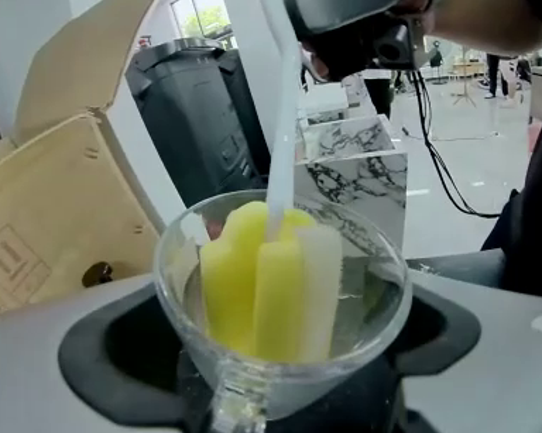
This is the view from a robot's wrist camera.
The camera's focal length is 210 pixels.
From where this photo was taken, how far away is the spot at pixel (86, 134) (mm)?
179 mm
Are the camera and the spot at pixel (419, 150) separated by more than 4300 mm? Return a boolean.
False
Tell me the distance between the spot at pixel (86, 134) and the spot at pixel (161, 69). In mm, please.
570 mm
